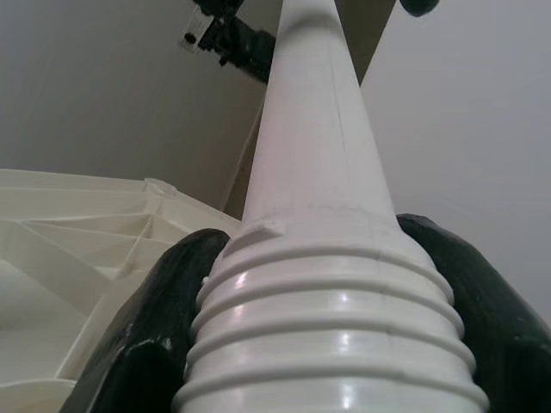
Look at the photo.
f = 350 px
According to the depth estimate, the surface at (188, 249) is 3.0 in from the camera.
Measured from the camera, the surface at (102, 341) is 2.4 in away.
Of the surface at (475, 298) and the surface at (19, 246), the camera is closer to the surface at (475, 298).
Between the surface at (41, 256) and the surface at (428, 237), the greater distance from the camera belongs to the surface at (41, 256).
